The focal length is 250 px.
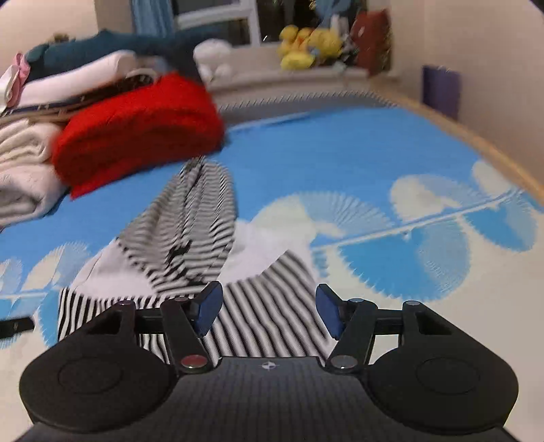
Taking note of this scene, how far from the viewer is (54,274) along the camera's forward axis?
0.430m

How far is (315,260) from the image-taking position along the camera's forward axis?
402 mm

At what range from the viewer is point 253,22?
4.954ft

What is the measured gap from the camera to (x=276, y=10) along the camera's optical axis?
145.5 cm

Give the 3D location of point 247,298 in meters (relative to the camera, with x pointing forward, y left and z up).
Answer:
(0.354, 0.032, -0.102)

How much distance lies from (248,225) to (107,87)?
2.209 feet

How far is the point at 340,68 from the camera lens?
1097 mm

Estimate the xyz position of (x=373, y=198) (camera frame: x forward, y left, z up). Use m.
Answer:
(0.502, -0.220, 0.062)

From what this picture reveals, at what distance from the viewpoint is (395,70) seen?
1.087 meters

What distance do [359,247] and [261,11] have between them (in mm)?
2022

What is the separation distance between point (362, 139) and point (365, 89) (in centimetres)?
68.9

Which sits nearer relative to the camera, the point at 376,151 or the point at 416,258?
the point at 416,258

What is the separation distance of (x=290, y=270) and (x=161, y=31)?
5.847ft

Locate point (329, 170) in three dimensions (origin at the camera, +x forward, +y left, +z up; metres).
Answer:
(0.606, -0.149, 0.142)

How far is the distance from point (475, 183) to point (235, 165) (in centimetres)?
66.6

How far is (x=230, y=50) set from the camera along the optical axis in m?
1.058

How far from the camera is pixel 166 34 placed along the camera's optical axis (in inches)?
24.94

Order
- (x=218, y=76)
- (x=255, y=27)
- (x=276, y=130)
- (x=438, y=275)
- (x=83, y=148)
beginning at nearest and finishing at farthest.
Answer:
(x=438, y=275) < (x=83, y=148) < (x=276, y=130) < (x=218, y=76) < (x=255, y=27)

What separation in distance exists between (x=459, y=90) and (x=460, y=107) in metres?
0.093

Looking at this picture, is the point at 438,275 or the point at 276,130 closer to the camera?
the point at 438,275

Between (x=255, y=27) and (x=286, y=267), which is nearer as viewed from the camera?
(x=286, y=267)

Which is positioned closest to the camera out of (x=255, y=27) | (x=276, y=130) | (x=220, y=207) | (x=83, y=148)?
(x=220, y=207)

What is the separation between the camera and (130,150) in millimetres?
665
